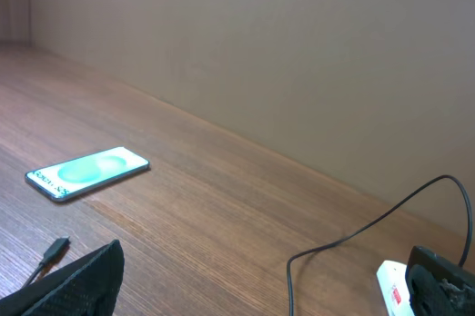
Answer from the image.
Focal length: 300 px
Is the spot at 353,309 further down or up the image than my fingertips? down
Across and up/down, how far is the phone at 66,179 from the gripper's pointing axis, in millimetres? left 255 millimetres; down 115 millimetres
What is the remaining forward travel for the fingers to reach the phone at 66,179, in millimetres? roughly 251 millimetres
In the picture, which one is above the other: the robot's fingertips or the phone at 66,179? the phone at 66,179
